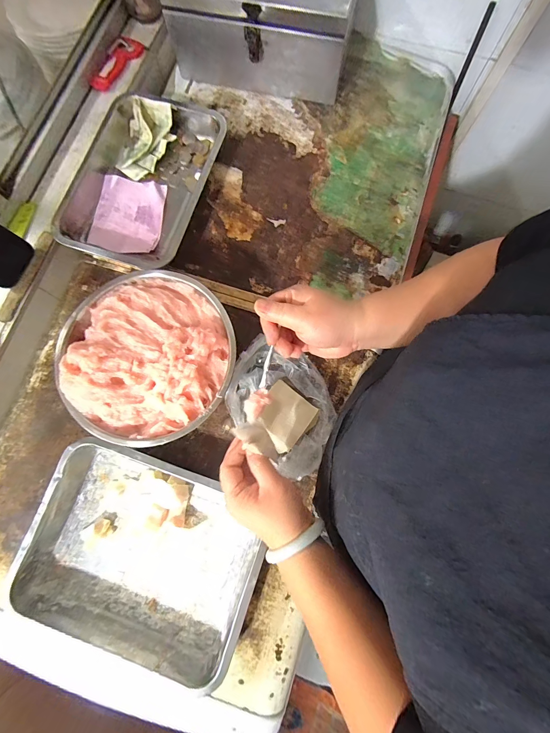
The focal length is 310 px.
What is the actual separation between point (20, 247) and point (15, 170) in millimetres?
139

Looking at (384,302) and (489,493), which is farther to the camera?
(384,302)

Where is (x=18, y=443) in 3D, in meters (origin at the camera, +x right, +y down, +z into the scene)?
(-0.399, 0.120, 0.483)

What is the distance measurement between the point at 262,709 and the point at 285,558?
0.28 m

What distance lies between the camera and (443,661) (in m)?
0.17

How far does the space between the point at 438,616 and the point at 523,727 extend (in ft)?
0.15

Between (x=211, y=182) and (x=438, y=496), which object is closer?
(x=438, y=496)

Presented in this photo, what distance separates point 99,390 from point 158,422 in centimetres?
8.2

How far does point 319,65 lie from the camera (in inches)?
20.79

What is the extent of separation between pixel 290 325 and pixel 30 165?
54.6cm

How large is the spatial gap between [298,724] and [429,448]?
1.55 meters

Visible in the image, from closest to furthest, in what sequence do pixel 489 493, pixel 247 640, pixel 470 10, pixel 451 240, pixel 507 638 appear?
pixel 507 638, pixel 489 493, pixel 247 640, pixel 470 10, pixel 451 240

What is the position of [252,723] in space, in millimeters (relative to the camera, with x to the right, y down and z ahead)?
(-30, 475, 413)

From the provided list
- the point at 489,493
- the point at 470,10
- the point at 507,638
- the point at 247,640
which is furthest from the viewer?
the point at 470,10

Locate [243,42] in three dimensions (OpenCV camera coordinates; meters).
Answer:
(-0.052, -0.538, 0.515)

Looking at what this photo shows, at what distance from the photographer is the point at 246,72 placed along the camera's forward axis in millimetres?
562

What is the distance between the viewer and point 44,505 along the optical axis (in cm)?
42.7

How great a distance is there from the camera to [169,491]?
0.44 m

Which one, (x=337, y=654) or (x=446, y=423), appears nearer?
(x=446, y=423)

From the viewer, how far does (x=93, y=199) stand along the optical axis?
0.55 m

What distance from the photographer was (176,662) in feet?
1.32

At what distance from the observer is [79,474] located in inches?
18.21

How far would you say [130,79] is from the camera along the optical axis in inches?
22.77
